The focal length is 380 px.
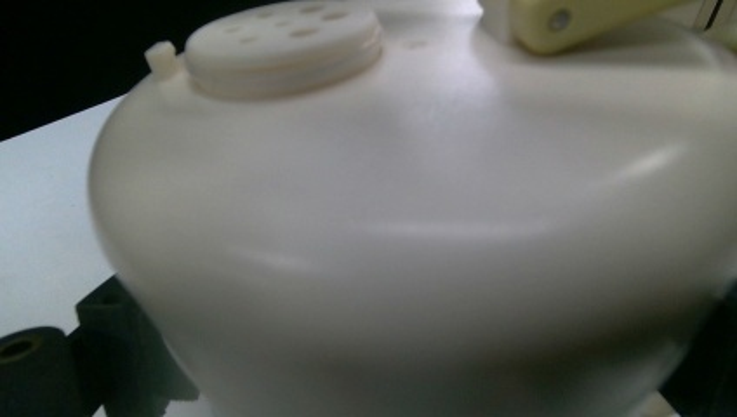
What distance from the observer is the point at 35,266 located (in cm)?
19.6

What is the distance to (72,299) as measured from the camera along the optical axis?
176mm

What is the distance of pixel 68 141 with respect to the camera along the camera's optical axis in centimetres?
30.9

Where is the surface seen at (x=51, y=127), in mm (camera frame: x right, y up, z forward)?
(-284, 72, 337)

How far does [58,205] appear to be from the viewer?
237 millimetres

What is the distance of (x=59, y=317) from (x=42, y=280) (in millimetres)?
33

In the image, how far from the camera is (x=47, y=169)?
276 mm

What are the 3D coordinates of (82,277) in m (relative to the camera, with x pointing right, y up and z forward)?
(-0.142, -0.034, 0.186)

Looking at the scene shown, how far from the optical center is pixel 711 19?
38.69 inches

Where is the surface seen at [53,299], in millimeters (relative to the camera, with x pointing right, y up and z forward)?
(-148, -43, 177)

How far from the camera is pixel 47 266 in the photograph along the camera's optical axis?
0.639ft

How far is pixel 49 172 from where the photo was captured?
10.67 inches

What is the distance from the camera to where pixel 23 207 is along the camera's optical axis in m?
0.240
